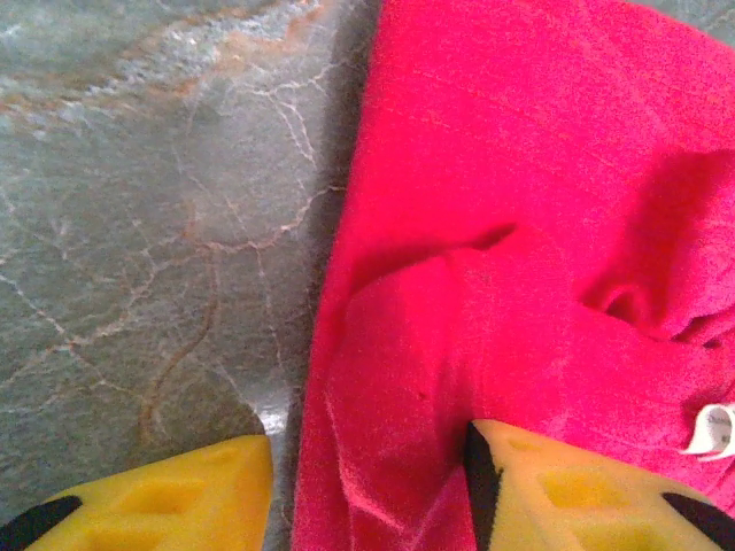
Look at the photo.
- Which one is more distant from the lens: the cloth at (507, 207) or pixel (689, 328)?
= pixel (689, 328)
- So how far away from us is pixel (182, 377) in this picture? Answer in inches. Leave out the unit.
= 3.2
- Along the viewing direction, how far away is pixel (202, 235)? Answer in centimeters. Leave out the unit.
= 7.6
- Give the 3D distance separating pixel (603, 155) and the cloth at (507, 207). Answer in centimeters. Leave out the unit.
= 3.2
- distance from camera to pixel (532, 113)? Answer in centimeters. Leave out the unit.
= 9.9
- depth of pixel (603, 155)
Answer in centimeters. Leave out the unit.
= 11.0
